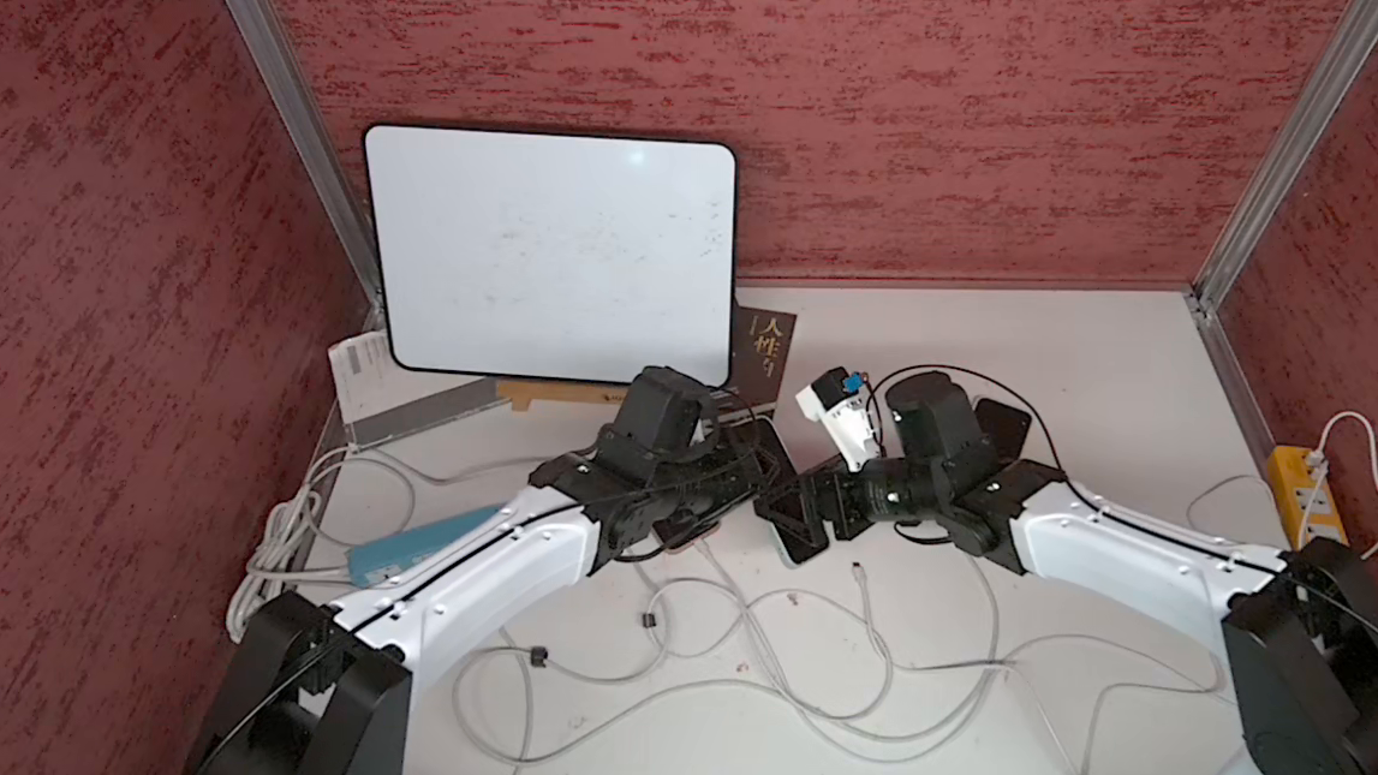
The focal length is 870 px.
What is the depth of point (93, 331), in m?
0.735
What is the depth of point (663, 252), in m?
0.989
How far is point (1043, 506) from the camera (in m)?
0.631
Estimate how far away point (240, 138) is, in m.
0.949
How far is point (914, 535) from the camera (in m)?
0.795
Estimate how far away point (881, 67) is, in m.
1.007
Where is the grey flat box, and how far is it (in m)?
(383, 405), 1.086 m
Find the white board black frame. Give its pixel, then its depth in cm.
(502, 252), 100.7 cm
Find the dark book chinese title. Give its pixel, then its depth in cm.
(763, 335), 116.0 cm
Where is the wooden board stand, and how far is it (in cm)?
(522, 394), 108.8 cm
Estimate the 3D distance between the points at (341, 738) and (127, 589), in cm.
49.9
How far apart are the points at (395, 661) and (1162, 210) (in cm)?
109.6
